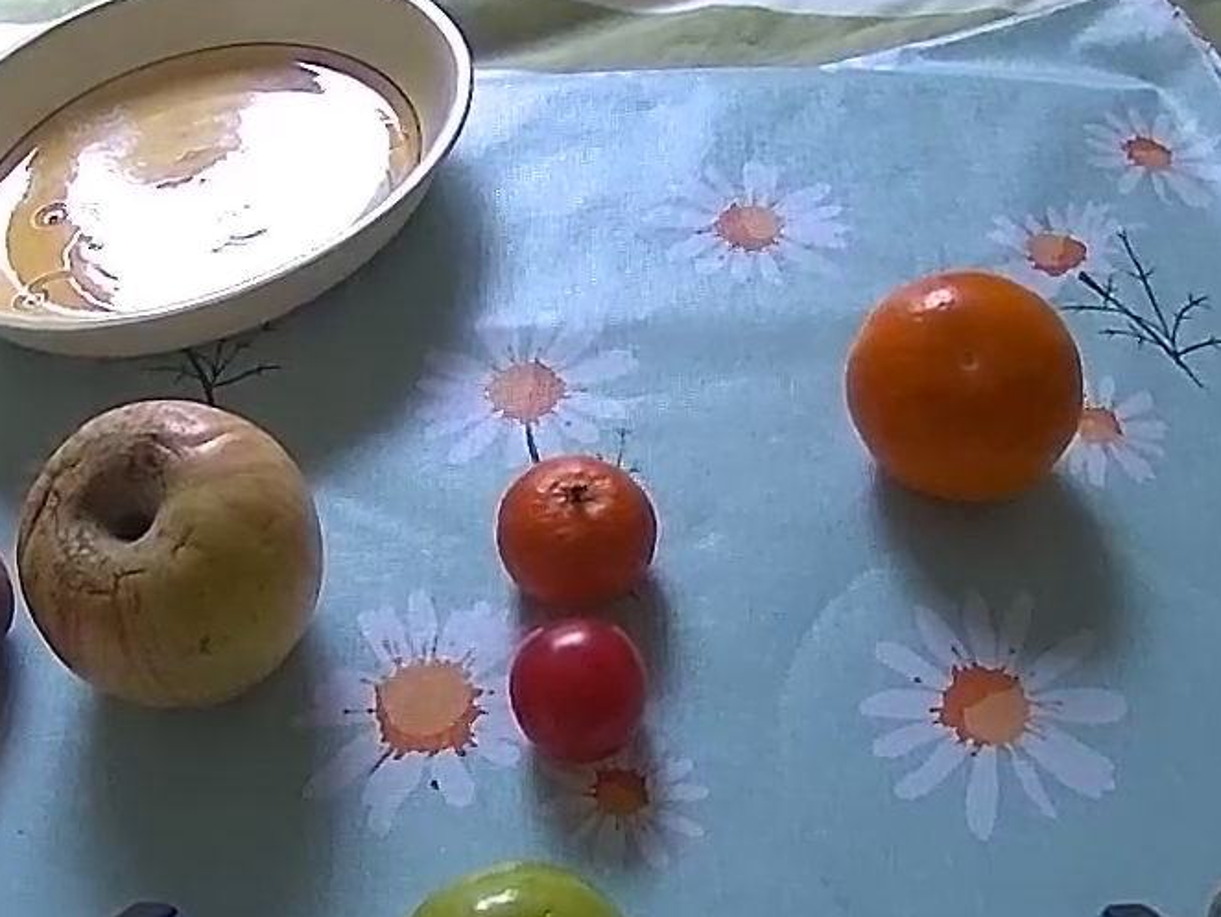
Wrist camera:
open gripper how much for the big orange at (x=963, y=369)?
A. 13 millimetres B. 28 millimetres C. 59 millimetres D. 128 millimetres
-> C.
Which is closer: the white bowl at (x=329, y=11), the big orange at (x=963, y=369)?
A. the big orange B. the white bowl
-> A.
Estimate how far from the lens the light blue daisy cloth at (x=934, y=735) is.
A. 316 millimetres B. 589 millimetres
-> A.
